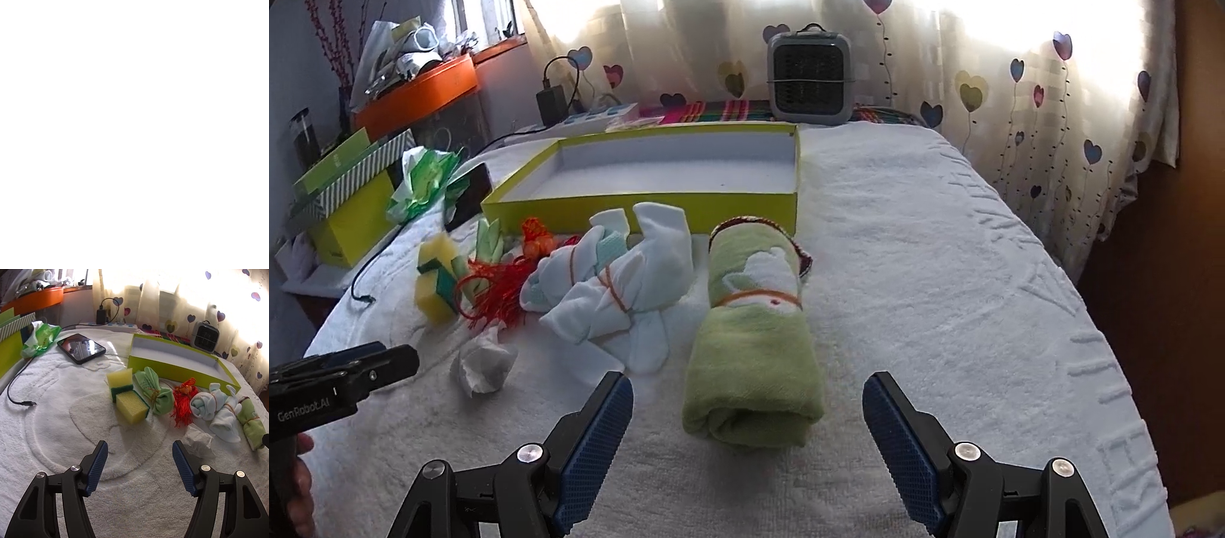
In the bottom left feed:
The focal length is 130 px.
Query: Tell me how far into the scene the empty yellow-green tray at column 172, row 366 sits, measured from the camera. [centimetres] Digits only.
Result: 21.4
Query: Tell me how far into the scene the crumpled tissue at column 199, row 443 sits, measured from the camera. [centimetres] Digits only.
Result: 13.2
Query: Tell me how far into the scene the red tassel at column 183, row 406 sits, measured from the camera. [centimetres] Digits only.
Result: 17.3
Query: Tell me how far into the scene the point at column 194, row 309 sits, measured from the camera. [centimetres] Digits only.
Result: 42.0
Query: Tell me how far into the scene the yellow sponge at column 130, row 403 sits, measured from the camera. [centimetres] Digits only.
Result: 14.7
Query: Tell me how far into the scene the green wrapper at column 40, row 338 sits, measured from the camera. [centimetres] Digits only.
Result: 26.4
